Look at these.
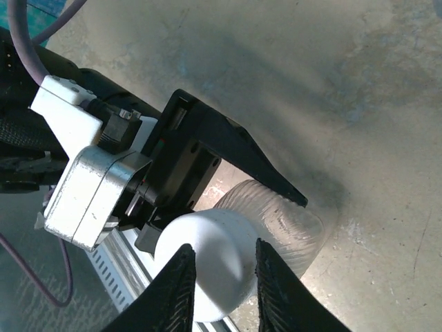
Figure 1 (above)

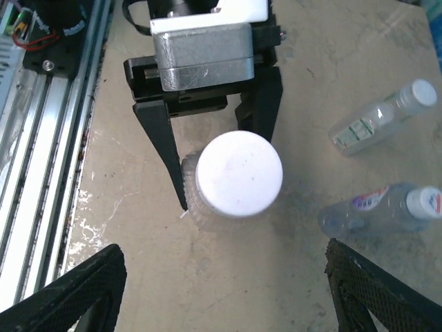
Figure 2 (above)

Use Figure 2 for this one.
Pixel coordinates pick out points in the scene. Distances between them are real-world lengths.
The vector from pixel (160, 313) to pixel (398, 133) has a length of 52.7 cm.
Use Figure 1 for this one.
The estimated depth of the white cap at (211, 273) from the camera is 9.6 cm.
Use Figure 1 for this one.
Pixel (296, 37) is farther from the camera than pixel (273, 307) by 22.4 cm.
